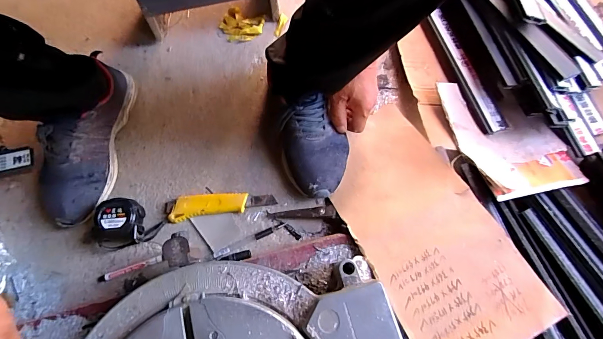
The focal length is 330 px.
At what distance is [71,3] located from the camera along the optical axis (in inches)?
27.89

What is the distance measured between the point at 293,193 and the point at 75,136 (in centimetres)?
34.7

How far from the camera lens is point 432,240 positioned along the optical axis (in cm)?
47.0

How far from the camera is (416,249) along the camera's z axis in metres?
0.47

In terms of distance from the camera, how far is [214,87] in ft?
2.10

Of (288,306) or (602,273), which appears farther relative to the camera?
(602,273)

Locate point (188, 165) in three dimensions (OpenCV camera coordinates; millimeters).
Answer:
(-197, -6, 581)

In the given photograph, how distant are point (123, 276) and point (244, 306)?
234mm

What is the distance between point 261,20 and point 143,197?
0.42 m

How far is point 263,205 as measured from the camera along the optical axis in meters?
0.55

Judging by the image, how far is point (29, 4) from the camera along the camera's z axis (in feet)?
2.29

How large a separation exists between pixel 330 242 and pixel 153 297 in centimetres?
25.0

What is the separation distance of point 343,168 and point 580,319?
0.39 m

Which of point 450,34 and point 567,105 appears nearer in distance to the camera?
point 567,105

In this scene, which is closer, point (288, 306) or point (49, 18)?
point (288, 306)

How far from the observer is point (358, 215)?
51.3 centimetres

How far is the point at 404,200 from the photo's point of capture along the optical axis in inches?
19.79

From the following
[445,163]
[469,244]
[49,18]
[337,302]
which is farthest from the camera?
[49,18]

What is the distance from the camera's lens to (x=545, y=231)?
0.52m

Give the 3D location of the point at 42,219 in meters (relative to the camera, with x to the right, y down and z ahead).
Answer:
(-0.424, 0.082, 0.546)

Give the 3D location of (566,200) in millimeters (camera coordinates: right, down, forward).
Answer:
(416, 48, 524)

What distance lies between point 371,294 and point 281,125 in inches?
10.94

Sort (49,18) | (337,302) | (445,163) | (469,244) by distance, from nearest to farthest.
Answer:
(337,302)
(469,244)
(445,163)
(49,18)
